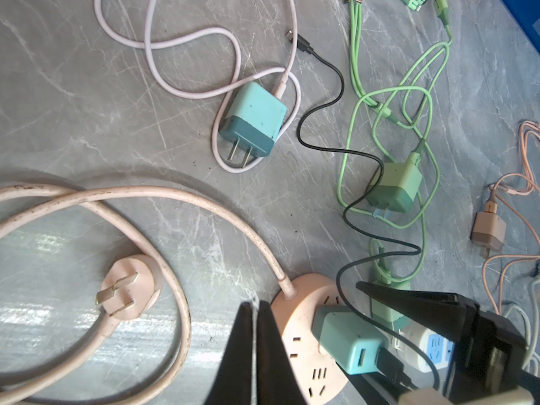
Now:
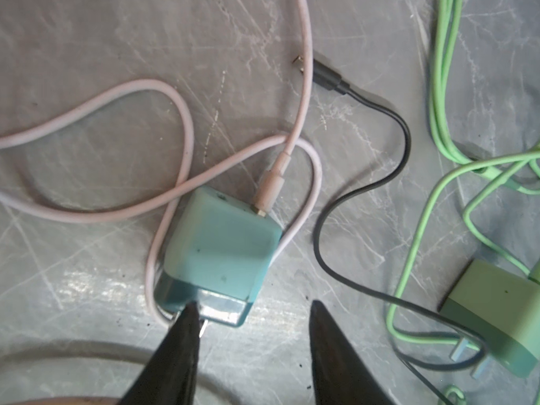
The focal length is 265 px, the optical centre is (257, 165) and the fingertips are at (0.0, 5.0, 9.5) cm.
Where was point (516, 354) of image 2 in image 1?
[401, 194]
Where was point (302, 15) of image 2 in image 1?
[292, 10]
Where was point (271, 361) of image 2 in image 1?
[275, 208]
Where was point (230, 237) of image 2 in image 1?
[265, 103]
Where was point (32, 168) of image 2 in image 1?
[160, 63]
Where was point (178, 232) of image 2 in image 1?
[237, 99]
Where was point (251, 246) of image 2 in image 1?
[274, 110]
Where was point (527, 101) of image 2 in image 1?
[397, 79]
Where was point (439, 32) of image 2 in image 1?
[352, 32]
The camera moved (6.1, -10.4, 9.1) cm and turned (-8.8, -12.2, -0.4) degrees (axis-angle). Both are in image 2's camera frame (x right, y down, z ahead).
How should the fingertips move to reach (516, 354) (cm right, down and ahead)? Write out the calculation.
Match in image 1: (401, 194)
Lens distortion: small
Corrected for the turn = (401, 194) rotated by (8.8, 12.2, 0.4) degrees = (484, 156)
Shift in y = 156 − 354 = -198 px
Pixels from centre = 156 − 165 = -9 px
Depth = (focal length × move down − pixels from centre × move ahead) / shift = (265 × (-10.4) − (-9) × 9.1) / (-198) = (-2756 − (-81.9)) / (-198) = -2674.1 / (-198) = 13.5 cm
Right of the camera ≈ 13.2 cm
Down from the camera ≈ 9.0 cm
Offset = (right, down, depth) − fingertips = (13.2, 9.0, 13.5) − (0.0, 5.0, 9.5) = (13.2, 4.0, 4.0) cm
Is that point where the fingertips would close? no
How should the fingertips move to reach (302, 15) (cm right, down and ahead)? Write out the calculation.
Match in image 1: (292, 10)
Lens distortion: small, but non-square pixels can throw off triangulation
Estimated depth ≈ 11.3 cm
Right of the camera ≈ 1.9 cm
Down from the camera ≈ -6.0 cm
Offset = (right, down, depth) − fingertips = (1.9, -6.0, 11.3) − (0.0, 5.0, 9.5) = (1.9, -11.0, 1.8) cm
Is that point where the fingertips would close? no
